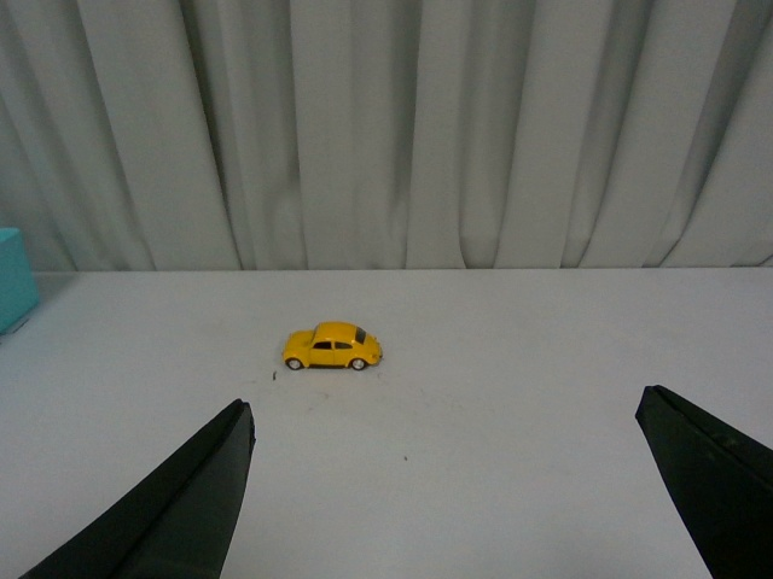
1. How far do I need to slide sideways to line up with the toy at (336, 344)?
My estimate is 6 cm left.
2. After a 20 cm push forward along its pointing axis, is the end effector still shy of the toy at (336, 344)?
Yes.
